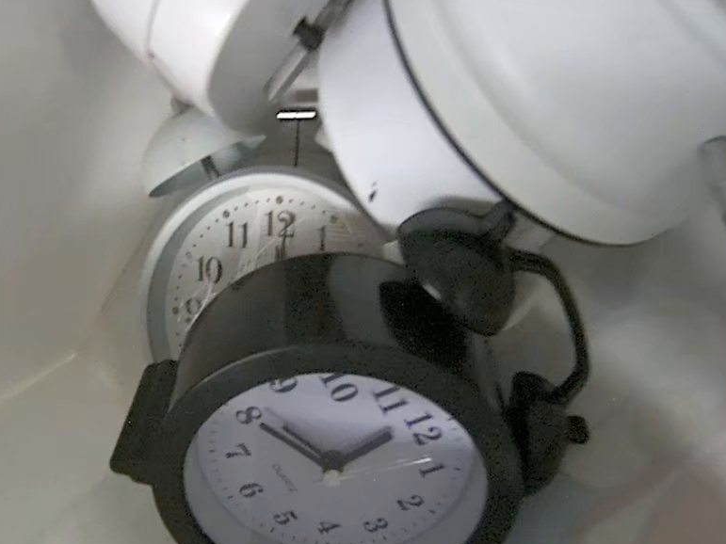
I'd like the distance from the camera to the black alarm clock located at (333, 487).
183 mm.
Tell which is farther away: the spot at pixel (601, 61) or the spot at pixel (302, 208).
The spot at pixel (302, 208) is deeper.
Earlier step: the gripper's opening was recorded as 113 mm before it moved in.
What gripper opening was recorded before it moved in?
The recorded gripper opening was 113 mm.
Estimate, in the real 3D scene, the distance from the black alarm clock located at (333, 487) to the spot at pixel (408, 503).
Estimated: 22 mm.
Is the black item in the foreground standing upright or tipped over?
Tipped onto its side
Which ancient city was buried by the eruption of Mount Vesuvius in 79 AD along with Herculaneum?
Pompeii was buried along with Herculaneum.
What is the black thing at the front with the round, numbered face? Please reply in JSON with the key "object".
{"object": "alarm clock"}
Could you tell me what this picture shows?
A black twin-bell alarm clock lies on its side in front of a pale alarm clock and other rounded white objects, all against whitish surroundings.
